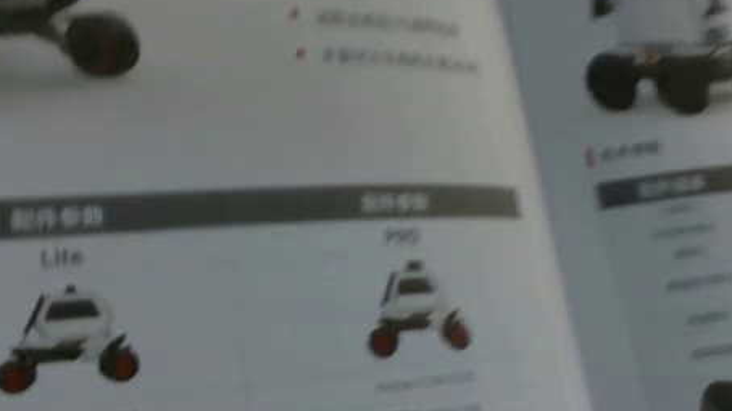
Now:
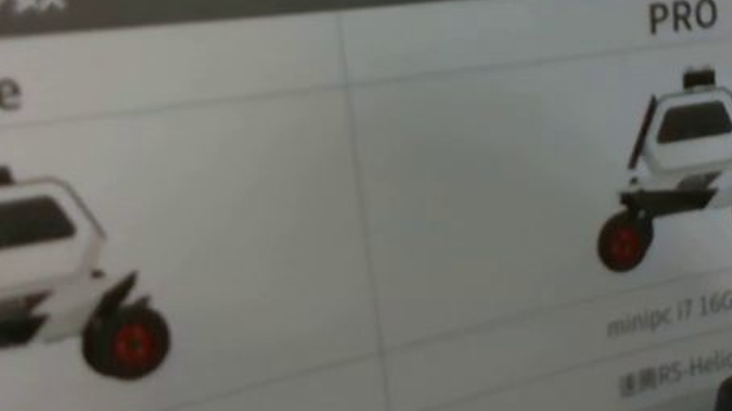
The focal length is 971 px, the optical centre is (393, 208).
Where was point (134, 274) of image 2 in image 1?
[124, 334]
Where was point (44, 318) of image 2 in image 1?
[83, 350]
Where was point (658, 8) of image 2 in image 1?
[390, 232]
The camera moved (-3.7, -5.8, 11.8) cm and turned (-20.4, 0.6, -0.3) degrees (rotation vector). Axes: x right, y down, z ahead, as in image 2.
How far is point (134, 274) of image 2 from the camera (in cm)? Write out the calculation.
Same point in image 1: (124, 334)
Lens distortion: small
Corrected for the turn = (124, 334) rotated by (20.4, -0.6, 0.3) degrees = (108, -18)
Disparity in y = -18 − 274 = -292 px
Pixels from centre = -18 − 208 = -226 px
Depth = (focal length × move down − pixels from centre × move ahead) / disparity = (971 × (-5.8) − (-226) × 11.8) / (-292) = (-5631.8 − (-2666.8)) / (-292) = -2965 / (-292) = 10.2 cm
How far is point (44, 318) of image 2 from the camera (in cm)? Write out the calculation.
Same point in image 1: (83, 350)
Lens distortion: small
Corrected for the turn = (83, 350) rotated by (20.4, -0.6, 0.3) degrees = (68, -2)
Disparity in y = -2 − 318 = -320 px
Pixels from centre = -2 − 208 = -210 px
Depth = (focal length × move down − pixels from centre × move ahead) / disparity = (971 × (-5.8) − (-210) × 11.8) / (-320) = (-5631.8 − (-2478)) / (-320) = -3153.8 / (-320) = 9.9 cm
